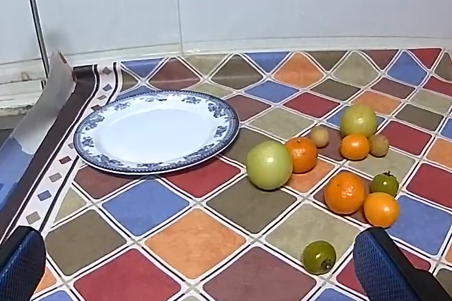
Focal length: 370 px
Q1. Which way in the image should the big yellow-green fruit located at (357,120) be dragged so it ends up nearer the green fruit located at (269,161), right or left?
A1. left

Q2. If a plate must go to the left of both the green fruit located at (269,161) and the big yellow-green fruit located at (357,120) in the image, which one must it go beside, the green fruit located at (269,161) or the big yellow-green fruit located at (357,120)?
A2. the green fruit

